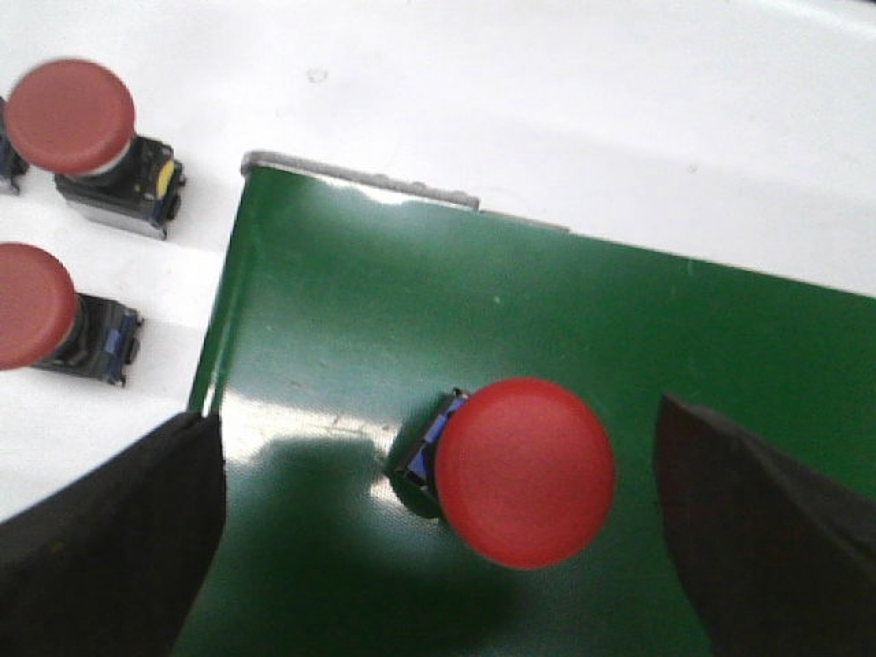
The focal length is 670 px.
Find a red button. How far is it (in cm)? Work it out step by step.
Location: (524, 464)
Edges: (524, 378), (524, 567)
Apparent size = 567 - 378 = 189 px
Actual size ≈ 4.0 cm
Distance = focal length * actual size / apparent size = 670 * 4.0 / 189 = 14.2 cm
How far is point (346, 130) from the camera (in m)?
0.301
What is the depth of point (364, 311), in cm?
21.5
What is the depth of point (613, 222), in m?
0.308
